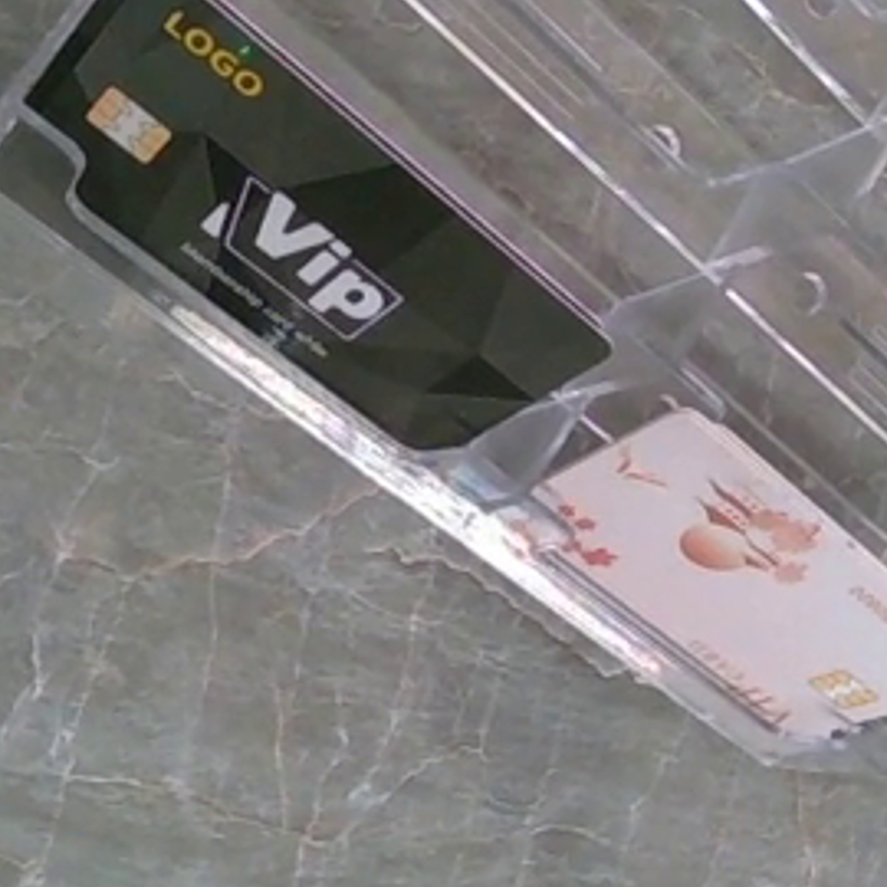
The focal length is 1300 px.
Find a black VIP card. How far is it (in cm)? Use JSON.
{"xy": [228, 165], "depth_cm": 18.6}
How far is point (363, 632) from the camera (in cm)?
23.2
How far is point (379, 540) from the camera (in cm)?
23.4
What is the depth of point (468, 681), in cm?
24.2
